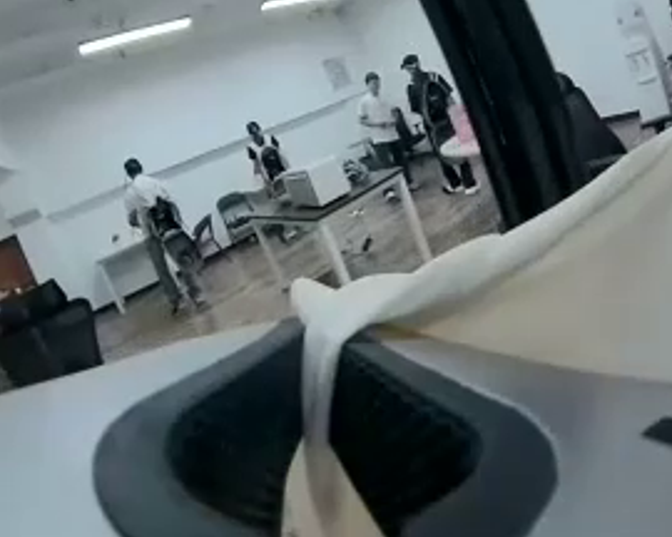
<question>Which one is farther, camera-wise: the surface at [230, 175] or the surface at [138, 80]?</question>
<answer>the surface at [230, 175]</answer>
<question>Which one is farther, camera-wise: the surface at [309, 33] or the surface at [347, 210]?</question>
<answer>the surface at [309, 33]</answer>
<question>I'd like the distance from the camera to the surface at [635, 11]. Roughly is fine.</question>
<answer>roughly 2.5 m</answer>
